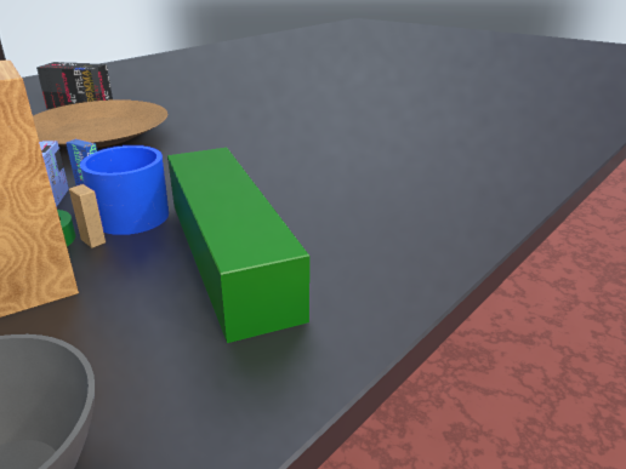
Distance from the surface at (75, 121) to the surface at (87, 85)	0.075m
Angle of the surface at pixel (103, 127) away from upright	90 deg
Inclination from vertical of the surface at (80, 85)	0 deg
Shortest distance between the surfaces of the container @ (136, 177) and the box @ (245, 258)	0.005m
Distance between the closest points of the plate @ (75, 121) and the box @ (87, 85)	0.013m
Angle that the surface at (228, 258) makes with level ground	0 deg
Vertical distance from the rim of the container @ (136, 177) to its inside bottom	0.054m
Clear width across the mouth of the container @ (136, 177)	0.064m
